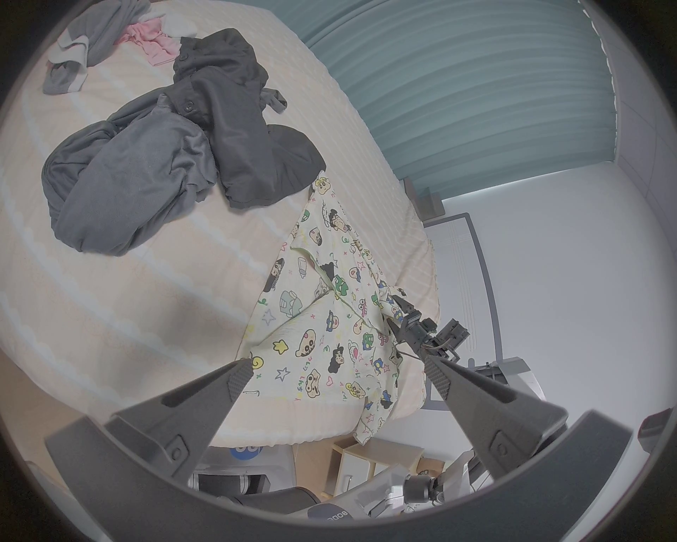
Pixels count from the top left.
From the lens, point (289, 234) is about 31.9 cm away.
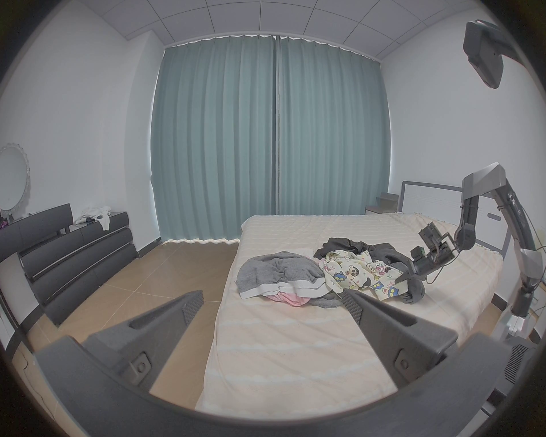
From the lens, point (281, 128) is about 156.7 cm away.
